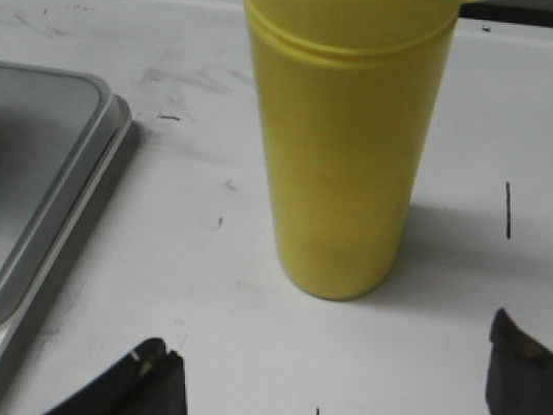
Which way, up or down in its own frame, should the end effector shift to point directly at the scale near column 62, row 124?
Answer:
up
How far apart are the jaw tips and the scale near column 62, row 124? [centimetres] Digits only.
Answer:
21.9
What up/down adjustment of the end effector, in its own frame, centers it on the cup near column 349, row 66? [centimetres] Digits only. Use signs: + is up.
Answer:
6.4
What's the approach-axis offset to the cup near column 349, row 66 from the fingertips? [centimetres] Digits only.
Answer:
4.5
